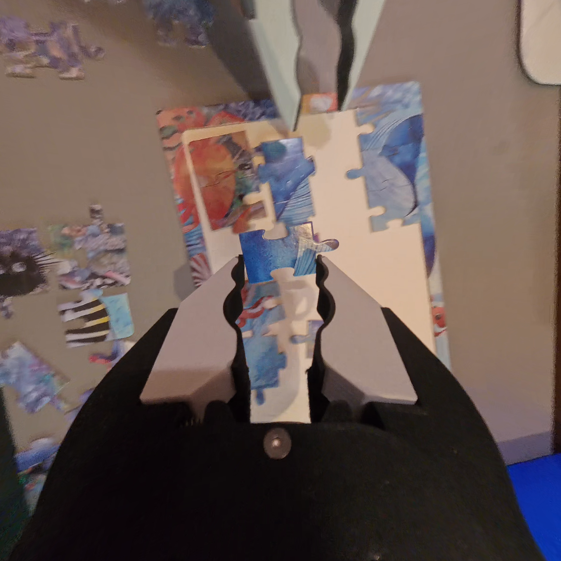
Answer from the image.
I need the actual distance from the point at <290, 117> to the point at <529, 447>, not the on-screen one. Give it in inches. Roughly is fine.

16 inches

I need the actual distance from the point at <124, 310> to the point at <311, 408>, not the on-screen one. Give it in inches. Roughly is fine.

7 inches

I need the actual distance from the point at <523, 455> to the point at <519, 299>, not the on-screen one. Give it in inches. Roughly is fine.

7 inches

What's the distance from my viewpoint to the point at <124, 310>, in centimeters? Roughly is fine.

18 centimeters

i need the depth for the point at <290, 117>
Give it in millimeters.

158 millimeters

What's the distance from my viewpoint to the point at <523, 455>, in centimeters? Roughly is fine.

25 centimeters

